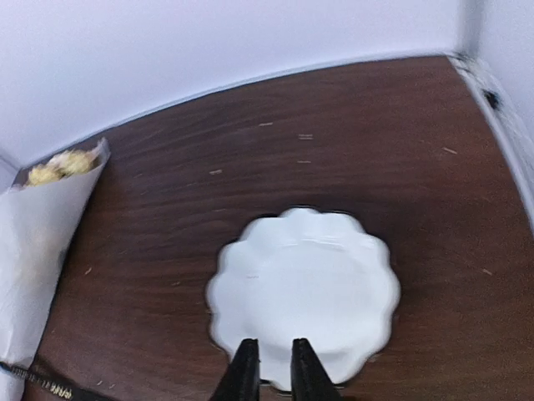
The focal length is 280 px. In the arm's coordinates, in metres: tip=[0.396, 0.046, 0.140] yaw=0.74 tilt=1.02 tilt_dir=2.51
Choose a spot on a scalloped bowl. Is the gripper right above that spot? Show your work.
Scalloped bowl: at (304, 288)
Where the gripper would land: (325, 354)
Error right in the image ≈ -0.013 m
Error up in the image ≈ 0.055 m
Image right, in the arm's axes = (cos(yaw), sin(yaw)) = (cos(0.74), sin(0.74)) = (0.738, 0.674)
Image up, in the arm's axes = (-sin(yaw), cos(yaw)) = (-0.674, 0.738)
Move = error right · image right + error up · image up = -0.013 · (0.738, 0.674) + 0.055 · (-0.674, 0.738) = (-0.047, 0.032) m
New position = tip + move = (0.396, 0.046) + (-0.047, 0.032) = (0.349, 0.078) m
Length of the move = √((-0.047)² + 0.032²) = 0.057 m
Lined up (within 0.02 m)? 0.057 ≥ 0.02, so no
